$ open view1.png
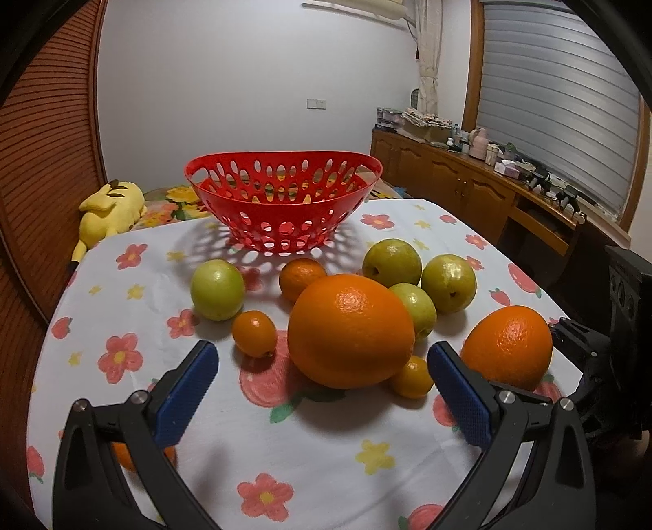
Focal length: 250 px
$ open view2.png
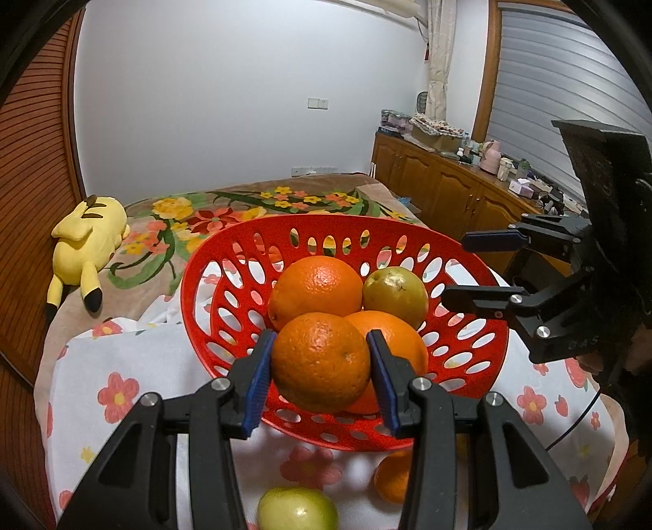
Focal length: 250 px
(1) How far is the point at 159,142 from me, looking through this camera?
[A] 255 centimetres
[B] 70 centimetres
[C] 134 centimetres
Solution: C
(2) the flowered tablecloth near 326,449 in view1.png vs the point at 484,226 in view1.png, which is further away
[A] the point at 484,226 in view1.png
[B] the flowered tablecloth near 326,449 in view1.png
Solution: A
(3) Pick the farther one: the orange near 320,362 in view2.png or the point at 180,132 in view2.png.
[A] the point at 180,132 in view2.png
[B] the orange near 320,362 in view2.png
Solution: A
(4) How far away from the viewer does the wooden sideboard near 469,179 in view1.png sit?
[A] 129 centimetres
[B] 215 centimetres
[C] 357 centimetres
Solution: A
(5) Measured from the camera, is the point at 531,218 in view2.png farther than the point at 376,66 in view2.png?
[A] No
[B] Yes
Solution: A
